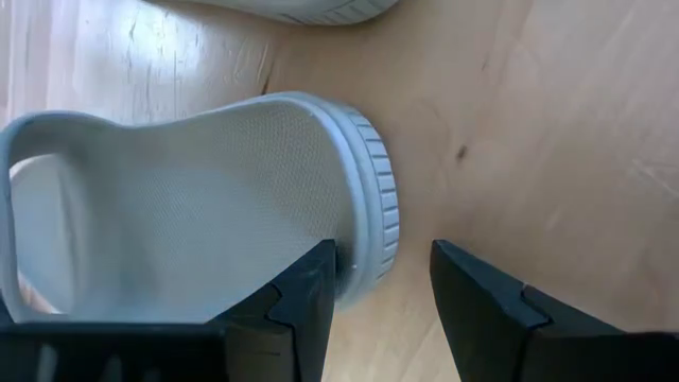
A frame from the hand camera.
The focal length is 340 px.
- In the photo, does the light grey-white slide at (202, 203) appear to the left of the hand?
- Yep.
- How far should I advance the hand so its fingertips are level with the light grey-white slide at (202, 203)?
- ~1.4 inches.
